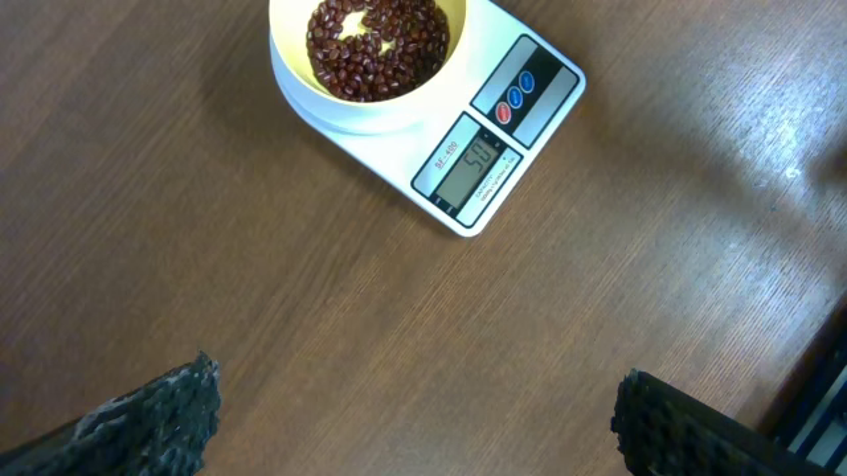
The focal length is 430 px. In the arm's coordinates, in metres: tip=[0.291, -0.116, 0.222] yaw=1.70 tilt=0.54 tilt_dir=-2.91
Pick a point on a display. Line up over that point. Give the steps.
Display: at (471, 167)
Going straight down, the gripper lands at: (440, 307)
Error right in the picture ≈ 0.022 m
Error up in the picture ≈ 0.102 m
Picture right, in the arm's axes = (cos(yaw), sin(yaw)) = (cos(1.70), sin(1.70)) = (-0.129, 0.992)
Picture up, in the arm's axes = (-sin(yaw), cos(yaw)) = (-0.992, -0.129)
Move = error right × picture right + error up × picture up = 0.022 × (-0.129, 0.992) + 0.102 × (-0.992, -0.129) = (-0.104, 0.009) m
Goal = tip + move = (0.291, -0.116) + (-0.104, 0.009) = (0.187, -0.107) m
Length of the move = √((-0.104)² + 0.009²) = 0.104 m
Lined up to begin with (within 0.02 m)? 0.104 ≥ 0.02, so no
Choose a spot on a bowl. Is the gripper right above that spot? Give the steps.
Bowl: at (289, 25)
Going straight down, the gripper lands at: (440, 307)
Error right in the picture ≈ -0.095 m
Error up in the picture ≈ 0.180 m
Picture right, in the arm's axes = (cos(yaw), sin(yaw)) = (cos(1.70), sin(1.70)) = (-0.129, 0.992)
Picture up, in the arm's axes = (-sin(yaw), cos(yaw)) = (-0.992, -0.129)
Move = error right × picture right + error up × picture up = -0.095 × (-0.129, 0.992) + 0.180 × (-0.992, -0.129) = (-0.166, -0.117) m
Goal = tip + move = (0.291, -0.116) + (-0.166, -0.117) = (0.125, -0.233) m
Length of the move = √((-0.166)² + (-0.117)²) = 0.203 m
Lined up (within 0.02 m)? 0.203 ≥ 0.02, so no
